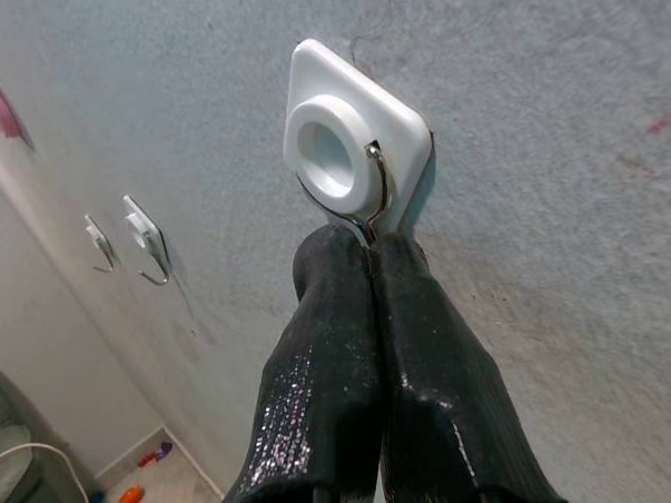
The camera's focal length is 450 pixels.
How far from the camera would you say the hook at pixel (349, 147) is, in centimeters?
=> 12 centimeters
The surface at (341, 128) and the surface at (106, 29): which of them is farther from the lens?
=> The surface at (106, 29)
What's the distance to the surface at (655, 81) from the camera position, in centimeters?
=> 7 centimeters
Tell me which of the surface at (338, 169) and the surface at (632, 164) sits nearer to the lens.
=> The surface at (632, 164)
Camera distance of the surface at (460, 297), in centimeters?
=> 13 centimeters
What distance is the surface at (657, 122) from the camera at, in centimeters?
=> 7 centimeters
